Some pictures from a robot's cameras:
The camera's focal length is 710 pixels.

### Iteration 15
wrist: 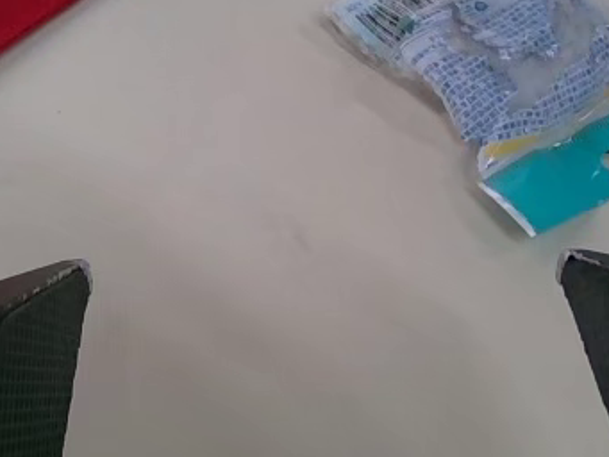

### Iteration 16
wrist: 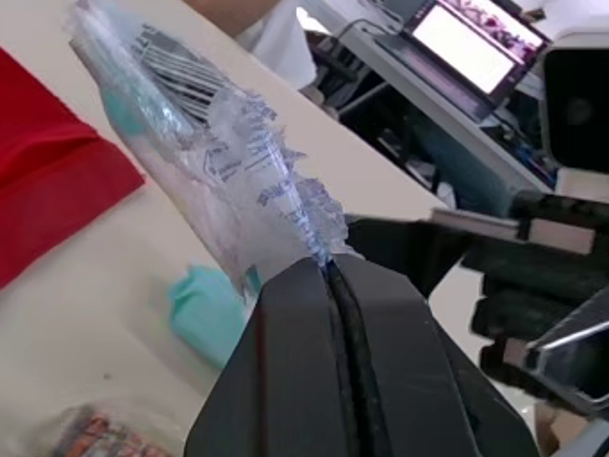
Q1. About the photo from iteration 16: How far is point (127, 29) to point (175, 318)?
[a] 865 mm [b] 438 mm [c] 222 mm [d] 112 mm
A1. c

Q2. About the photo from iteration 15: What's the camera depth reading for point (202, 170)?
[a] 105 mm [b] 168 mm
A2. b

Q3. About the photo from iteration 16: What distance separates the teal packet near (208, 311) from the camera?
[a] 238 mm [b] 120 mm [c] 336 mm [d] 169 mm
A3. c

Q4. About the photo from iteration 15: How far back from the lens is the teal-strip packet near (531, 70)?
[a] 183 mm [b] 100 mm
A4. a

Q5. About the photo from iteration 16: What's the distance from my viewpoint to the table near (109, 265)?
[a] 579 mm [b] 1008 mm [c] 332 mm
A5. c

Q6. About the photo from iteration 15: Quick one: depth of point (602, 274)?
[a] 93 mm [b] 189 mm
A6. a

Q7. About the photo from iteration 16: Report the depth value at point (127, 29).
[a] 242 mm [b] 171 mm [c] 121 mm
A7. c

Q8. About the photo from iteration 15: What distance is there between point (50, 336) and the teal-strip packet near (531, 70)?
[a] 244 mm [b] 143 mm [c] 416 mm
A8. b

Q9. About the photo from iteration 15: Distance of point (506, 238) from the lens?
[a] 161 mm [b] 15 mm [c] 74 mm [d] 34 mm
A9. a

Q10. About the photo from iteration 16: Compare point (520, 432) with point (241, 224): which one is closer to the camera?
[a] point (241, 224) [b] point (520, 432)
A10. b

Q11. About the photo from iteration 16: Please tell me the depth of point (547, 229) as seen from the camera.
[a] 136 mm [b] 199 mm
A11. b

